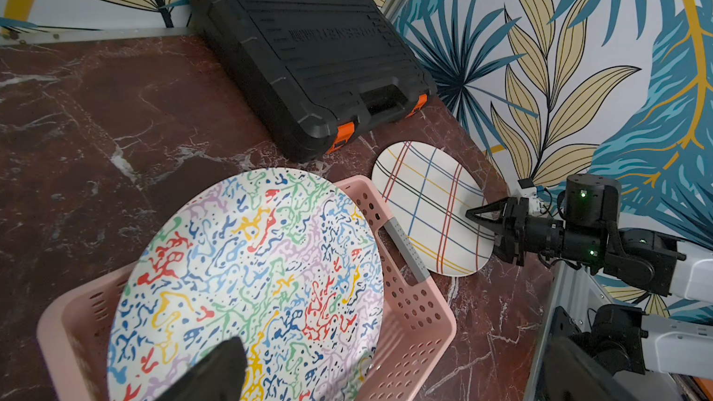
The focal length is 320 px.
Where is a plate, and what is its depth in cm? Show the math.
Position in the image: (261, 265)
Edge pixels: (129, 279), (377, 339)
Span in the image = sqrt((377 - 129)^2 + (339 - 279)^2) = 255 px
Real span: about 25.0 cm
Distance from the camera = focal length * real span / span in the image = 320 * 25.0 / 255 = 31.4 cm
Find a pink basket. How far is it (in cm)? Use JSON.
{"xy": [77, 319], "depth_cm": 21.6}
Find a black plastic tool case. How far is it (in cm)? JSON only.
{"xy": [324, 68], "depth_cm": 47.4}
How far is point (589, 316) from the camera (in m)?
0.689
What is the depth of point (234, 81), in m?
0.454
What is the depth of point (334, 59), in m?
0.501
